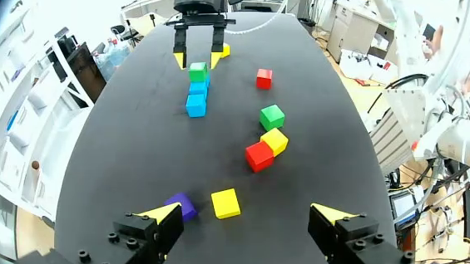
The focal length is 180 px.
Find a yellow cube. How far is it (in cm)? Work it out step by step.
Location: (225, 200)
Endpoints: (213, 207), (237, 201)
Apparent span = √((237 - 213)² + (207 - 201)²) = 25 px
Real span ≈ 3.0 cm
Depth = focal length · real span / apparent span = 180 · 3.0 / 25 = 21.6 cm
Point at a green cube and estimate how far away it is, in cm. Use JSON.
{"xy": [271, 115], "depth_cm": 28.2}
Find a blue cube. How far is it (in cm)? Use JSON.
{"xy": [195, 105], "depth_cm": 29.5}
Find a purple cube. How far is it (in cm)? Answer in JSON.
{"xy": [188, 209], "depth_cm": 20.3}
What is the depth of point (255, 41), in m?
0.49
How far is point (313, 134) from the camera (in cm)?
29.9
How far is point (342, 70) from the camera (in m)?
1.67
